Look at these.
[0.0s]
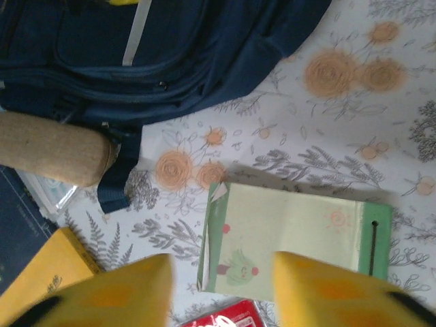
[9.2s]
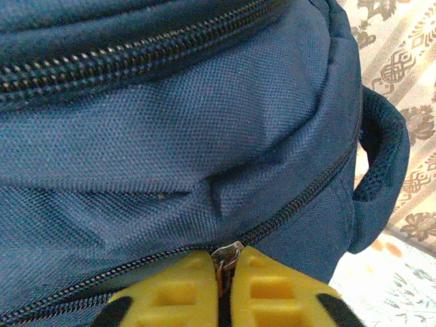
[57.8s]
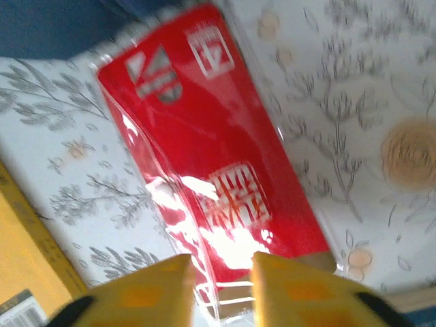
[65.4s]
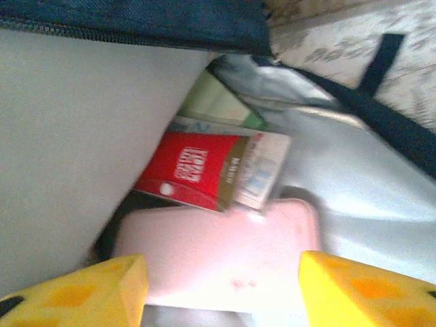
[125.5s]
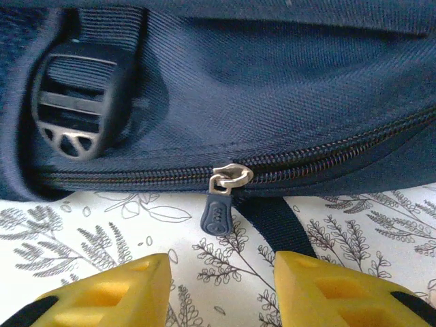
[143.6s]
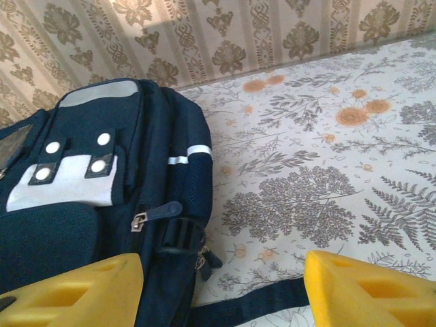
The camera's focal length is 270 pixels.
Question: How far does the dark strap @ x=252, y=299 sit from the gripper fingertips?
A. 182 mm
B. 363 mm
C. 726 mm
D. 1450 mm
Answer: A.

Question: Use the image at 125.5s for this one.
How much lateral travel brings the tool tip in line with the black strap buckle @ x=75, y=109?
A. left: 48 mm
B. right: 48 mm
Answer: A.

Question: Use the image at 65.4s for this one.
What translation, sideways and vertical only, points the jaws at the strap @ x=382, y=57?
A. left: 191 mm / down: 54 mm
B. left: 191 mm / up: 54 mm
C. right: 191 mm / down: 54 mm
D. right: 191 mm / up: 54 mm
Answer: D.

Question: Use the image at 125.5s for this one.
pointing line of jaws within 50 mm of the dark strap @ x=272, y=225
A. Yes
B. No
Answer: A.

